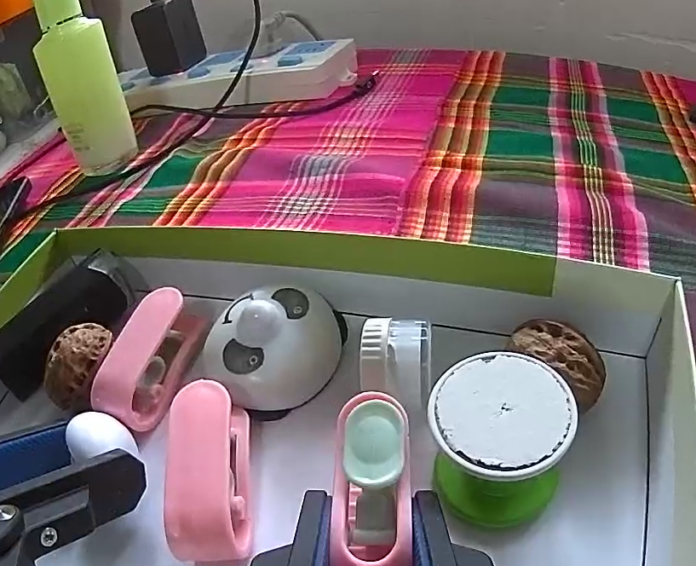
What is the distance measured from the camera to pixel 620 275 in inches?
5.33

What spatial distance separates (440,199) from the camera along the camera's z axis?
9.02 inches

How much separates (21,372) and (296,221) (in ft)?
0.44

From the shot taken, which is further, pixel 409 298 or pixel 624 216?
pixel 624 216

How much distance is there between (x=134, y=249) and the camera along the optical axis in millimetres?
199

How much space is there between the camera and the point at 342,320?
0.577 ft

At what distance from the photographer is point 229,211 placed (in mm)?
254

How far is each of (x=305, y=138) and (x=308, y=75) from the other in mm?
73

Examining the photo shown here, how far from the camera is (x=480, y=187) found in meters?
0.23

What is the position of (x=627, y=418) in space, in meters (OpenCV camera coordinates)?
(0.082, 0.037, 0.135)

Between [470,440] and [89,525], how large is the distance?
0.310ft

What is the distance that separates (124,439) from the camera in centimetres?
13.9

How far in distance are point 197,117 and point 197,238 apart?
0.758 ft

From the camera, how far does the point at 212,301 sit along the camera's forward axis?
201 mm

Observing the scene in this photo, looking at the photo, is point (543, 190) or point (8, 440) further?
point (543, 190)

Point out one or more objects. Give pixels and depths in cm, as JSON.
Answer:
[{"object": "pink-and-green clip", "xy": [373, 488], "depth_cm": 10.7}, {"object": "green spool", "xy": [501, 445], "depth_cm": 10.3}]

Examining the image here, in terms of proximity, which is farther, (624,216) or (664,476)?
(624,216)
